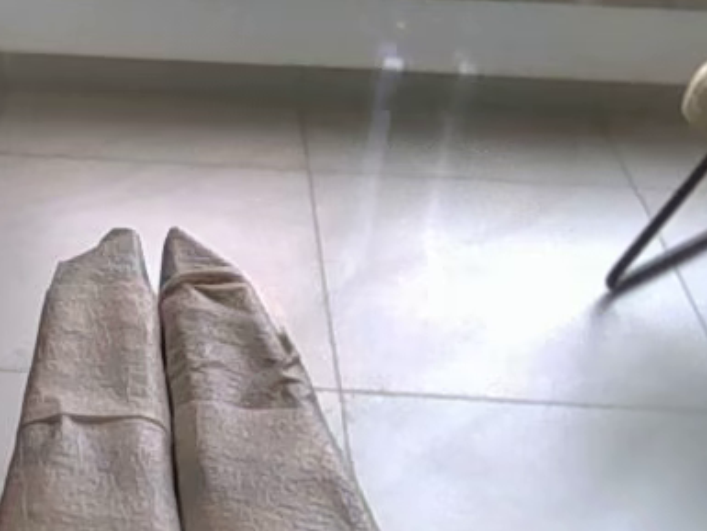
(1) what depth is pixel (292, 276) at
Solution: around 189.1 cm
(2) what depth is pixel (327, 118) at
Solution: around 221.2 cm
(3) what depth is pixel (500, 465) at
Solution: around 169.4 cm
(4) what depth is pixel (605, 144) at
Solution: around 226.3 cm
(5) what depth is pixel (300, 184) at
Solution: around 206.7 cm
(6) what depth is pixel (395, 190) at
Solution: around 209.8 cm
